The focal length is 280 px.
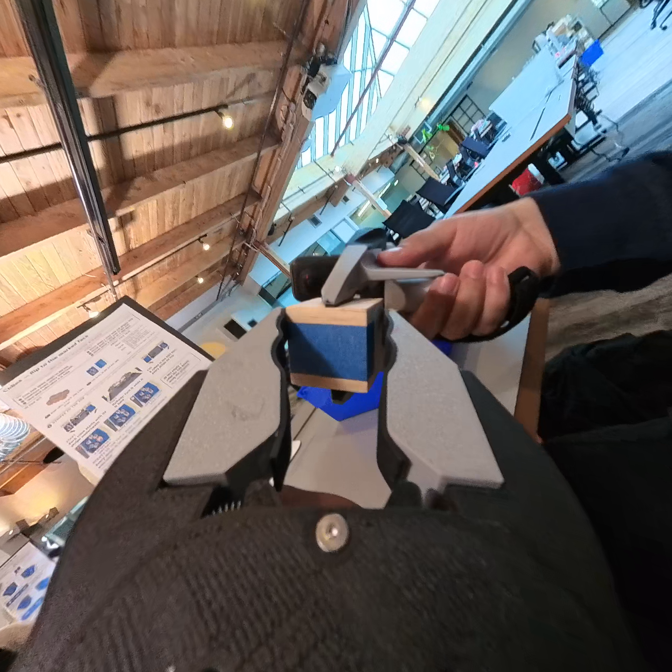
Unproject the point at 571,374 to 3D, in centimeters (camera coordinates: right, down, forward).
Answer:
(69.7, 11.4, 83.6)

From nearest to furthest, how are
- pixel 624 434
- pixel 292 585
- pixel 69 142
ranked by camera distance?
pixel 292 585 → pixel 624 434 → pixel 69 142

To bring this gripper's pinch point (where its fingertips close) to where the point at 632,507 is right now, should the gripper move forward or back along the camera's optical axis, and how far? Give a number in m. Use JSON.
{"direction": "forward", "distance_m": 0.138}

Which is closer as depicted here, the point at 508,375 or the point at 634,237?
the point at 634,237

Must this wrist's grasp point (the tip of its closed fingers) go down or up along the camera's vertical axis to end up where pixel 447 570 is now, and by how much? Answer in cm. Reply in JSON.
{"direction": "down", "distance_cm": 5.2}

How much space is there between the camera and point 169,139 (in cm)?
322.4

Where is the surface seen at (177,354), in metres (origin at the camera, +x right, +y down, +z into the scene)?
(-0.364, 0.043, 0.646)

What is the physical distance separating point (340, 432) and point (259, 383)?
0.475 metres

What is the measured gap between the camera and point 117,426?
0.552m

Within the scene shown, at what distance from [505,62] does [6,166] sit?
7118 millimetres

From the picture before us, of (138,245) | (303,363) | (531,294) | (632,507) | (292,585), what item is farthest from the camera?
(138,245)

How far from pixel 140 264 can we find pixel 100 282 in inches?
21.33

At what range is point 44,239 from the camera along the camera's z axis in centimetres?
258.3

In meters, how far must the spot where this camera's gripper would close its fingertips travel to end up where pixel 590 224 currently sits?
0.197

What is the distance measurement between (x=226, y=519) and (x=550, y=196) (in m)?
0.279

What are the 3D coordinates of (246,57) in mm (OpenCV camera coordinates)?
(-942, -2942, 2983)

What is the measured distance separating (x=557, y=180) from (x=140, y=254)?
4980mm

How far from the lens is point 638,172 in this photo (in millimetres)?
196

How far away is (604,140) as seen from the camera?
2656mm

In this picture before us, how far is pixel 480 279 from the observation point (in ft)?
0.603

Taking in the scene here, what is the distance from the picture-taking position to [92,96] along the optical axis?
2044 mm

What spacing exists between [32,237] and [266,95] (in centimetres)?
332.8

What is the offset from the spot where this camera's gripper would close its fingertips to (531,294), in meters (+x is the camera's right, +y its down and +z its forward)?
(0.129, -0.013, 0.034)

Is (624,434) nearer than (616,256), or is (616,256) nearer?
(616,256)

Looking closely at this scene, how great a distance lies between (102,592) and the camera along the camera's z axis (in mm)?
46

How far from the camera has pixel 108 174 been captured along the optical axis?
293.9cm

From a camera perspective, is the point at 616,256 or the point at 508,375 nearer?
the point at 616,256
